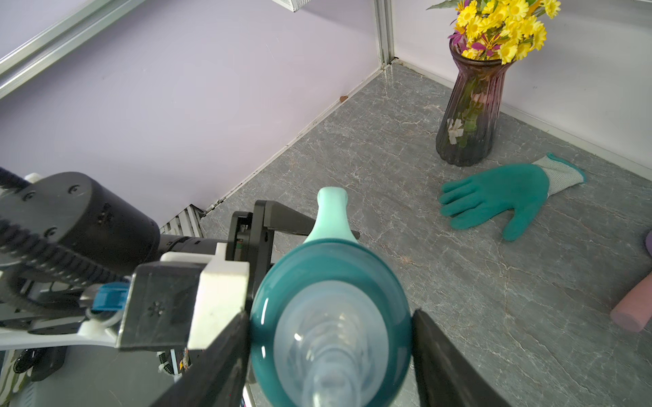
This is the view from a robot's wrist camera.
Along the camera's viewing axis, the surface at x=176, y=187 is 22.9 in out.
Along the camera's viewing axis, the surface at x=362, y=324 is 3.1 in out.
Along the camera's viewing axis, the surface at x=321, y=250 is 3.5 in out.
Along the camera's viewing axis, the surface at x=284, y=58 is 21.5 in out.
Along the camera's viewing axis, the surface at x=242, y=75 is 20.5 in out.
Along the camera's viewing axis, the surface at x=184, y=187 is 23.4 in out.
